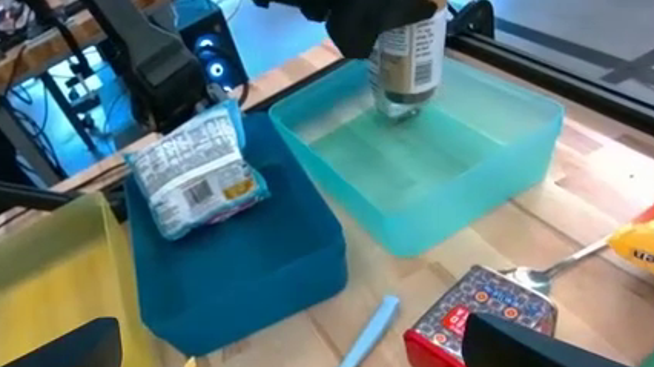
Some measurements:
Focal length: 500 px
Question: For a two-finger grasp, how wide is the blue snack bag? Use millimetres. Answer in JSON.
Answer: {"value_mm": 115}

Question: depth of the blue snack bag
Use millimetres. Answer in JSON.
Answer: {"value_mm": 542}

